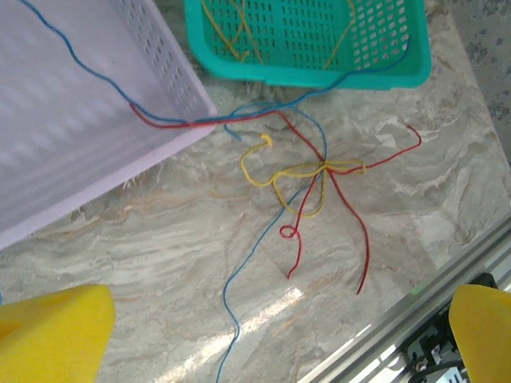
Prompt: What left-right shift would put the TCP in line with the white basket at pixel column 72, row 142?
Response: Left: 19.4 cm

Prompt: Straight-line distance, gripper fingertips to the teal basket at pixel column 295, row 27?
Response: 39.7 cm

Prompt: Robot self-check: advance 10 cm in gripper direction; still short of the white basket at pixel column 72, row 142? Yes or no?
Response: Yes

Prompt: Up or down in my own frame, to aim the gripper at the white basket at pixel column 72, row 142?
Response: Down

